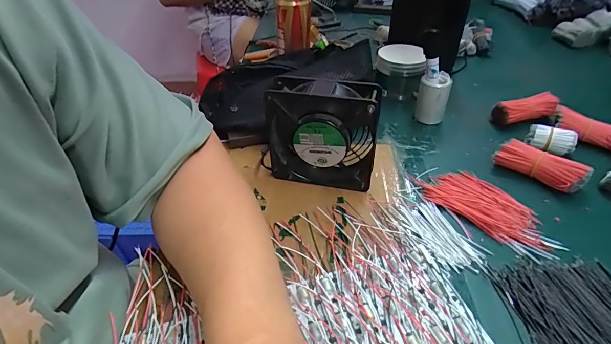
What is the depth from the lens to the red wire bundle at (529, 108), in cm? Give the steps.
Edge pixels: (490, 116), (559, 100)
True span across the line of sight ≈ 10.3 cm
Span in the image = √((559 - 490)² + (116 - 100)²) = 71 px
Focal length ≈ 350 px
Depth = focal length · true span / span in the image = 350 · 10.3 / 71 = 50.8 cm
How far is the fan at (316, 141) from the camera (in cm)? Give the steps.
Edge pixels: (265, 126), (377, 126)
True span across the line of sight ≈ 13.0 cm
Span in the image = 377 - 265 = 112 px
Depth = focal length · true span / span in the image = 350 · 13.0 / 112 = 40.6 cm
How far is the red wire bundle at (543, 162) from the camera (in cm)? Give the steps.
Edge pixels: (497, 150), (586, 182)
True span across the line of sight ≈ 11.3 cm
Span in the image = √((586 - 497)² + (182 - 150)²) = 95 px
Depth = focal length · true span / span in the image = 350 · 11.3 / 95 = 41.6 cm
